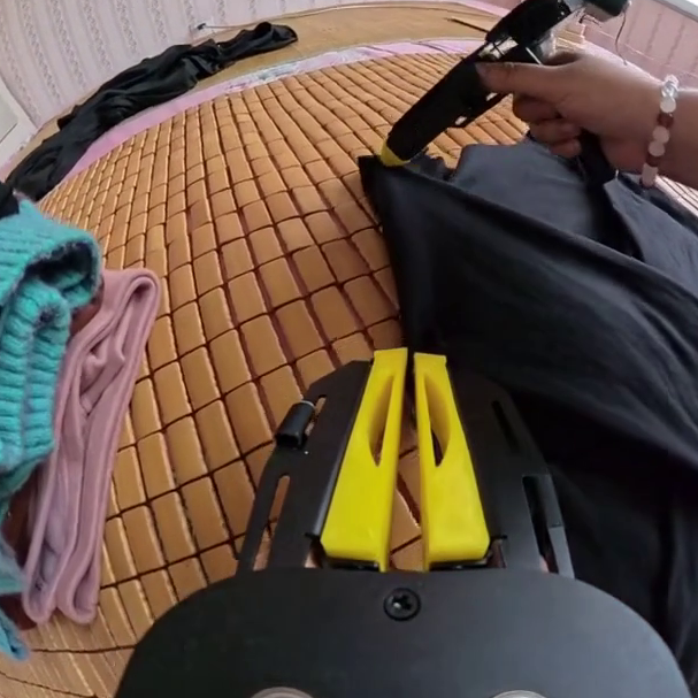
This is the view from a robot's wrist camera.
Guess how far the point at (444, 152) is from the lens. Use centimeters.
Roughly 33.2 centimeters.
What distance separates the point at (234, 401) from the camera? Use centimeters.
Approximately 21.8 centimeters.
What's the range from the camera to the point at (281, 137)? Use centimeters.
37.8 centimeters or so.
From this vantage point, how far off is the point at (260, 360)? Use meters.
It's about 0.230 meters away.
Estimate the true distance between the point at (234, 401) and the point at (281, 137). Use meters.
Straight line: 0.352 meters.
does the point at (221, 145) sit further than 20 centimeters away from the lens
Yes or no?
Yes.
